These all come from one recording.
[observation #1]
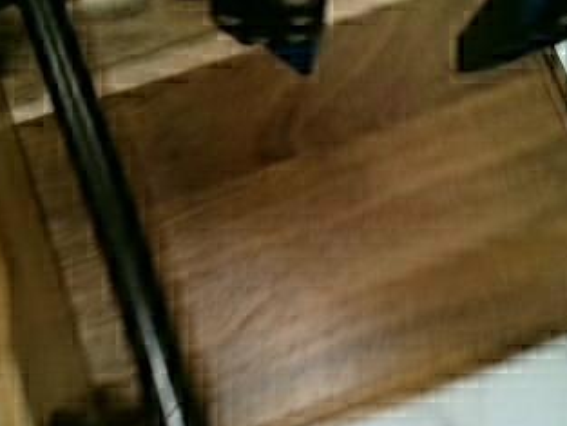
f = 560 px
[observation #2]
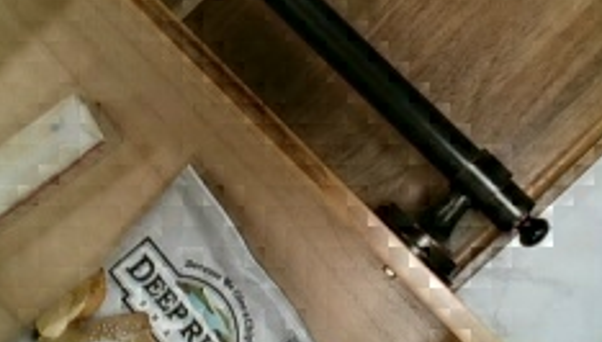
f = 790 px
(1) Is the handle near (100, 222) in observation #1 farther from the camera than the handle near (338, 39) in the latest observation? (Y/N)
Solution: N
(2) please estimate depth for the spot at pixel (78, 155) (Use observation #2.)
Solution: 41.8 centimeters
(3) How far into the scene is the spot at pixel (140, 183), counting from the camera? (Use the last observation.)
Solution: 44.7 centimeters
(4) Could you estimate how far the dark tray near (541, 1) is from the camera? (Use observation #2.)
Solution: 44.4 centimeters
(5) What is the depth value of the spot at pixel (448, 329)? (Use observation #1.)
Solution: 32.8 centimeters
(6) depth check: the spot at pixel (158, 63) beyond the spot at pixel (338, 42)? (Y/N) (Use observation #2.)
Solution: Y
